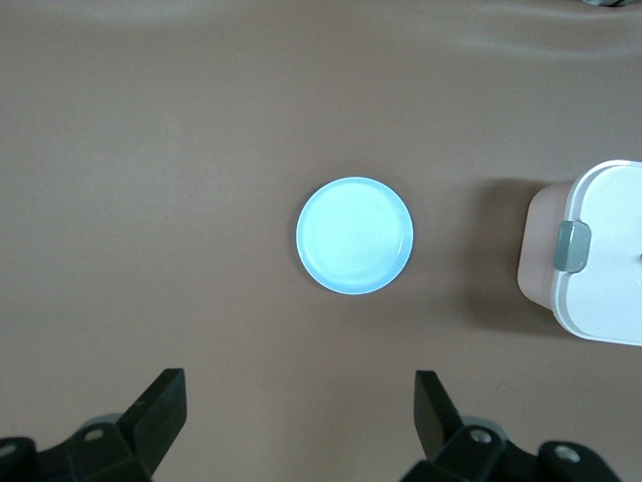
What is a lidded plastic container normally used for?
It is normally used for storing things such as food.
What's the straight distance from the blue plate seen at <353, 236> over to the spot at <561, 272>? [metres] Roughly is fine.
0.29 meters.
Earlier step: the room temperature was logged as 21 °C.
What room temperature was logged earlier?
21 °C
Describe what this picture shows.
A round light blue object and a lidded pale container sit on a plain brownish-grey surface, with two black gripper fingers at the bottom.
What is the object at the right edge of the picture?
It is a pale plastic container with a white lid and a grey clip.
